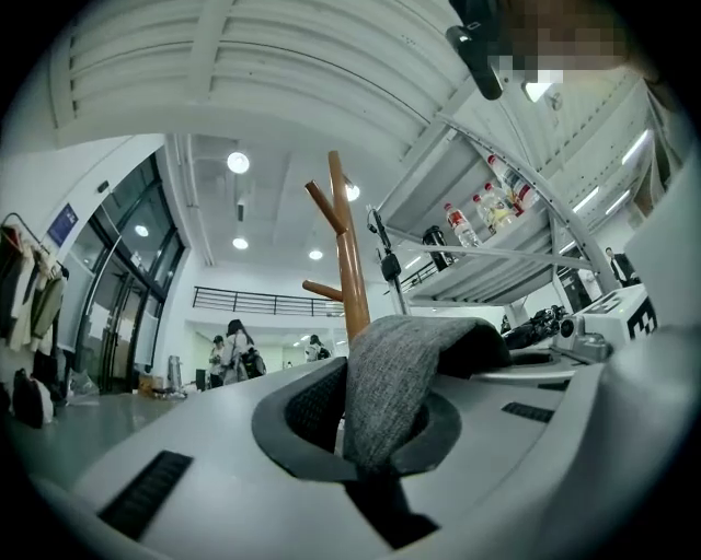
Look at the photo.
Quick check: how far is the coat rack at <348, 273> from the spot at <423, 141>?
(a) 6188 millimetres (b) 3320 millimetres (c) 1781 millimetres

c

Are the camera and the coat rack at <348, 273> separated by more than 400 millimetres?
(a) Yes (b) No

b

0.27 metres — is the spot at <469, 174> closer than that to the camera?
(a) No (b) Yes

a

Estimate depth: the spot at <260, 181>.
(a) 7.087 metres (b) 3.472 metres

b

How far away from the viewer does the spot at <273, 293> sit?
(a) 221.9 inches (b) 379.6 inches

a

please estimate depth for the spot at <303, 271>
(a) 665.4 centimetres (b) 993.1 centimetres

a

